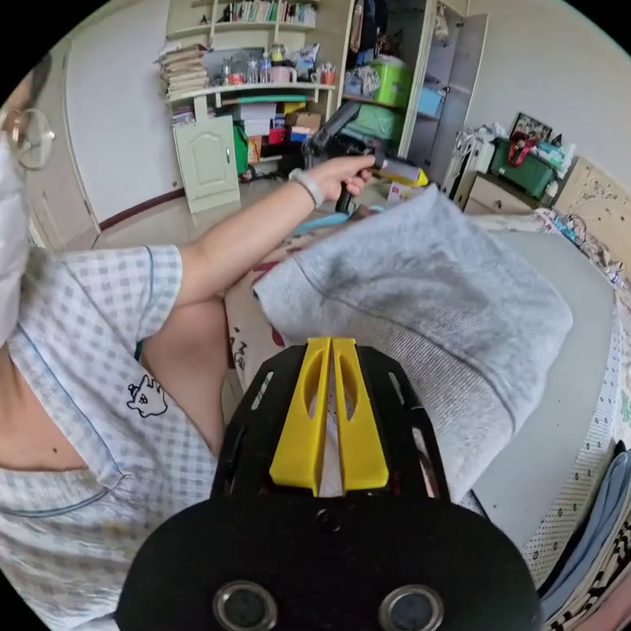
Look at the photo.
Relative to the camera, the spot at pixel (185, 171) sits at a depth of 150 centimetres.
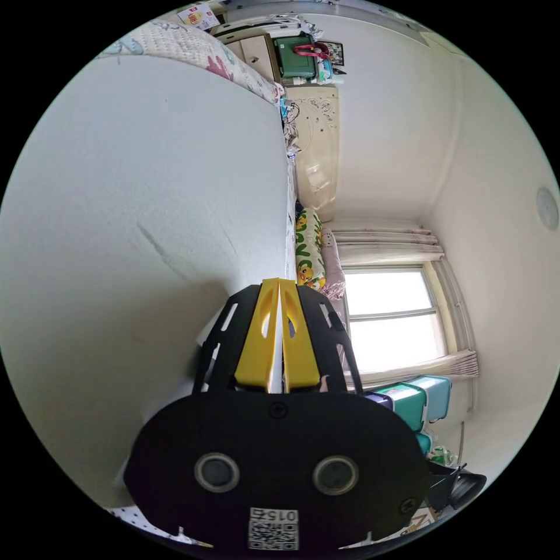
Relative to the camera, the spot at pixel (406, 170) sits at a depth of 178 centimetres.
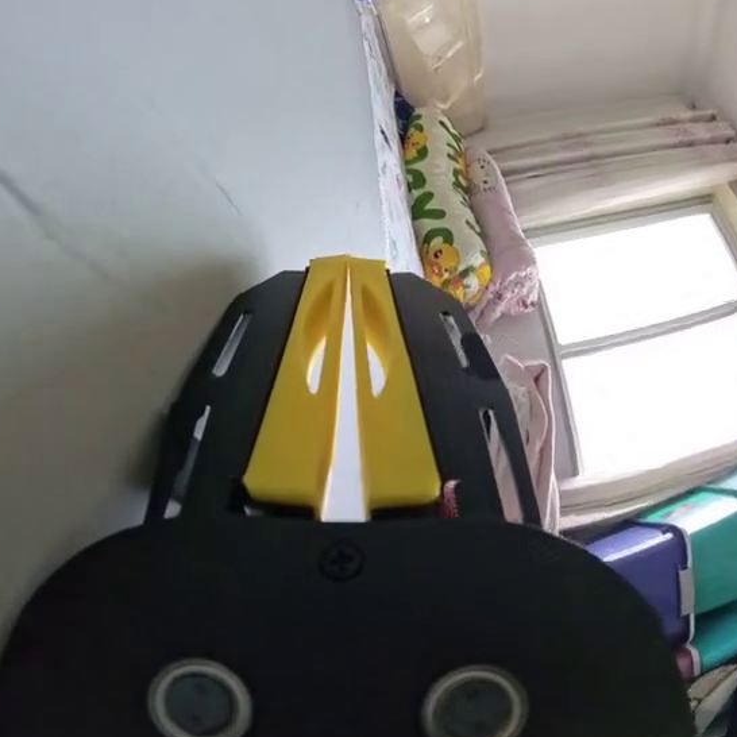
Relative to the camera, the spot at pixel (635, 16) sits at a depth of 148 centimetres.
